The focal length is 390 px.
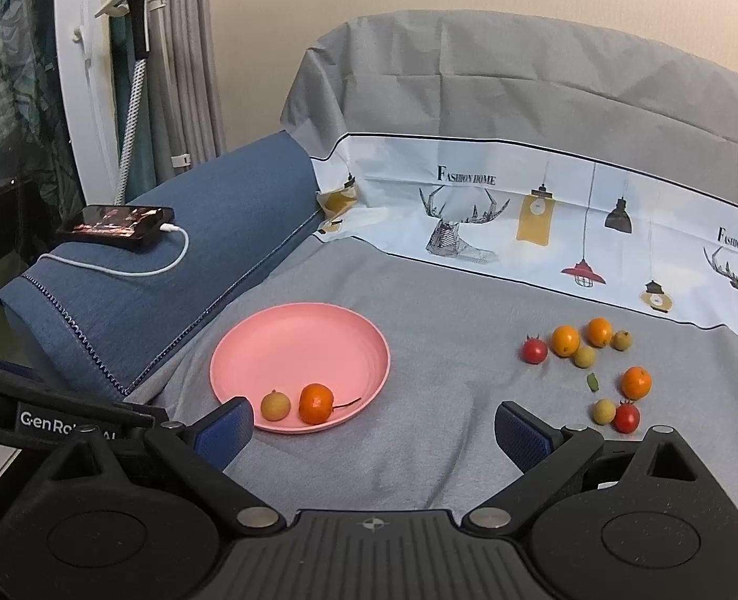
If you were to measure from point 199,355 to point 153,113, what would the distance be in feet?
2.305

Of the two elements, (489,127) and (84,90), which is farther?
(84,90)

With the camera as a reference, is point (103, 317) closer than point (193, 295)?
Yes

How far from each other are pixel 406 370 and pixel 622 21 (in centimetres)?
80.6

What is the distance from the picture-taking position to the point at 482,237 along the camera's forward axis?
675mm

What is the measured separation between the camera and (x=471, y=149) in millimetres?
671

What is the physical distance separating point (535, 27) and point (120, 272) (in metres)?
0.762

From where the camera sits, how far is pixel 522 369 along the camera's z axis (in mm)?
433

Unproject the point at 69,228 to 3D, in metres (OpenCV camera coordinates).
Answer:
(-0.368, -0.090, 0.376)

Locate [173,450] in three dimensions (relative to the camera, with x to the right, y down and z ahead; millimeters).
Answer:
(-44, 33, 76)

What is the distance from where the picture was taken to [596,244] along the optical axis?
63.0cm

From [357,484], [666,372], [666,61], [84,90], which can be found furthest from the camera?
[84,90]

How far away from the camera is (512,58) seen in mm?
583

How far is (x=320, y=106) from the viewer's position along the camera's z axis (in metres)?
0.713

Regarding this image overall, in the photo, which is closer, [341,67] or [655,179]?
[655,179]

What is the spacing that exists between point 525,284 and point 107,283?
559 mm

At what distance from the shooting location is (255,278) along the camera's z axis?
1.891 feet

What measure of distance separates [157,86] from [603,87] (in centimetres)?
93.3

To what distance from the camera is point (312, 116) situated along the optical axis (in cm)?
73.8

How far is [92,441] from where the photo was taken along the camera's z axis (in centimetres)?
7.2

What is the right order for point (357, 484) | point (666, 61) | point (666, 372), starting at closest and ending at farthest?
1. point (357, 484)
2. point (666, 372)
3. point (666, 61)

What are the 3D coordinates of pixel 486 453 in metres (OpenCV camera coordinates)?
(0.109, 0.143, 0.337)

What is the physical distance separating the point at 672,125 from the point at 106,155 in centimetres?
141.1
